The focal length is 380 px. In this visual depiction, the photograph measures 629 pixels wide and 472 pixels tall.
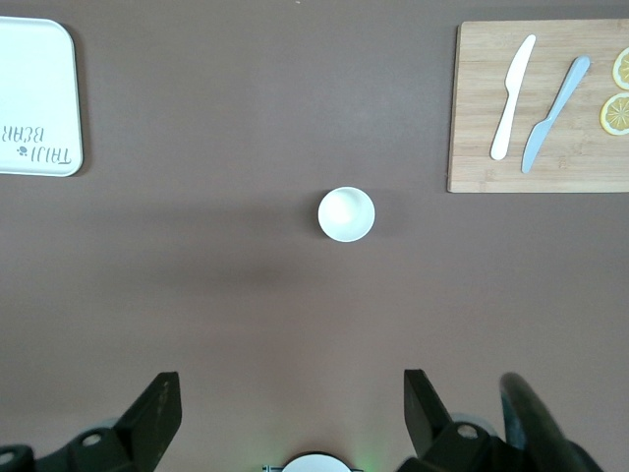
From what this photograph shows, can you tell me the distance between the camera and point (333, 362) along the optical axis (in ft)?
2.153

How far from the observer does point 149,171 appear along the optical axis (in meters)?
0.588

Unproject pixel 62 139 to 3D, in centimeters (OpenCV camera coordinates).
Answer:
(-38.9, -15.1, 57.6)

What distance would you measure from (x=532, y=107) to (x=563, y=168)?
10.5 centimetres

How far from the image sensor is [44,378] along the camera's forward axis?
0.669m

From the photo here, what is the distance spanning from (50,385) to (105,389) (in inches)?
3.88

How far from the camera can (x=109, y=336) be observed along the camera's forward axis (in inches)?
25.60

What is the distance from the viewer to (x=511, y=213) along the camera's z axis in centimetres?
59.6

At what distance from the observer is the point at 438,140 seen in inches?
22.61

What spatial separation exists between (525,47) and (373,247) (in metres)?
0.359

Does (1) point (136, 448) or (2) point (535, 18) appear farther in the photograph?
(2) point (535, 18)

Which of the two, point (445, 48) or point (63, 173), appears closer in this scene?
point (445, 48)

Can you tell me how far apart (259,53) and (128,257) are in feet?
1.251

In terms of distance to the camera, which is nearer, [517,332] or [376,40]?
[376,40]

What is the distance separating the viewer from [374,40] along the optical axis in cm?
54.5

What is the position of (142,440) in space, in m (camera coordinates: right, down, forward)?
(-0.054, 0.063, 0.117)

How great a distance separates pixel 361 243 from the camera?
0.611 meters

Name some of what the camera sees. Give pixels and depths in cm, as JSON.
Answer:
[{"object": "wooden cutting board", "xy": [472, 108], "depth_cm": 55.2}]
